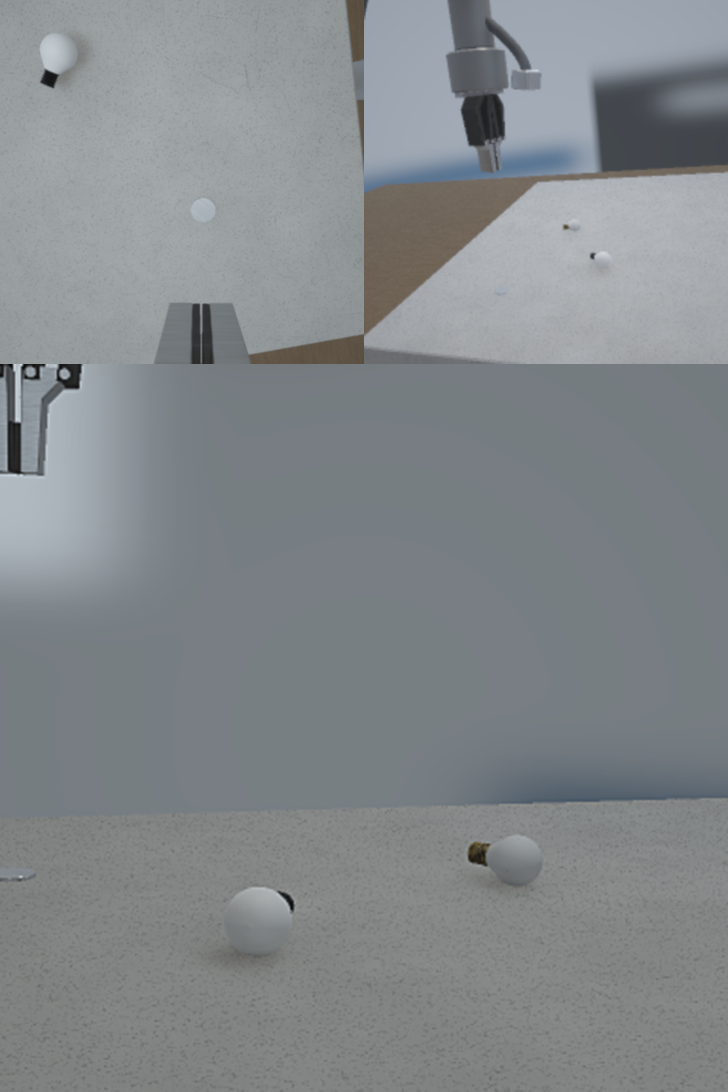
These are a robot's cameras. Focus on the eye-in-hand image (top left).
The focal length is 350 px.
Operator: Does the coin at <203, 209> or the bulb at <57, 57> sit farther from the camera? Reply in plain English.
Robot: Depth comparison of the coin at <203, 209> and the bulb at <57, 57>: the farther is the coin.
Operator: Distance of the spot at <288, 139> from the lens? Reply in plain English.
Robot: Judging by eye, the spot at <288, 139> is 11.6 in from the camera.
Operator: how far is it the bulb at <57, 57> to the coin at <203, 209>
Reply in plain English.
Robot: The 3D distance between the bulb at <57, 57> and the coin at <203, 209> comes to 6.7 in.
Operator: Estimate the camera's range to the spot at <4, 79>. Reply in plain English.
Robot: From the viewpoint of this photo, the spot at <4, 79> is 11.7 in away.
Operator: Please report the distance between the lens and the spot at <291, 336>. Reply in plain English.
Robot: The range from the camera to the spot at <291, 336> is 13.2 in.
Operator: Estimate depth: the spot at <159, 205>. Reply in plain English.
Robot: The spot at <159, 205> has a depth from the camera of 12.3 in.
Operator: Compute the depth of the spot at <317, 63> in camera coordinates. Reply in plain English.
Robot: The spot at <317, 63> is at a depth of 11.1 in.
